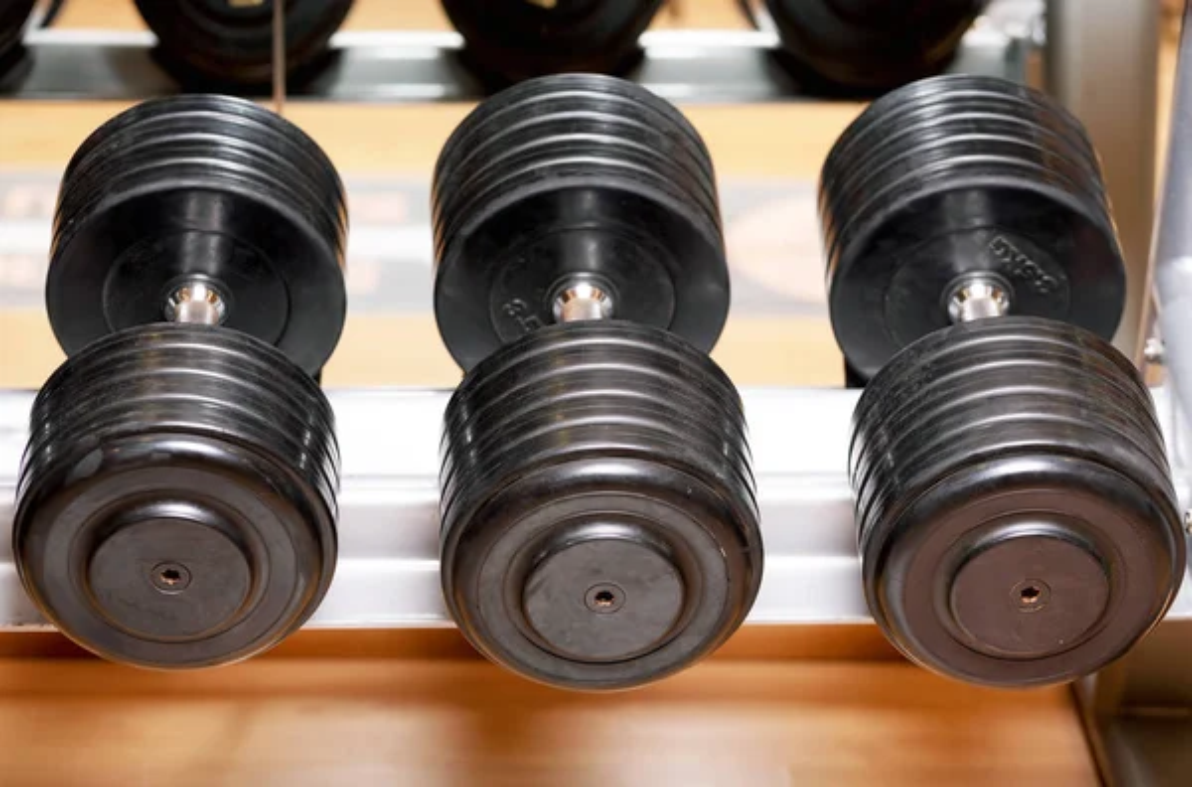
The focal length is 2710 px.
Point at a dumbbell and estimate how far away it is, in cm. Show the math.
Location: (587, 390)
Endpoints: (569, 74), (610, 688)
Size in pixels = √((610 − 569)² + (688 − 74)²) = 615 px
True size ≈ 35.0 cm
Depth = focal length × true size / size in pixels = 2710 × 35.0 / 615 = 154.2 cm
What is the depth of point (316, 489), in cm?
153.6
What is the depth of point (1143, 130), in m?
1.93
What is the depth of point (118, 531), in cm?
150.7
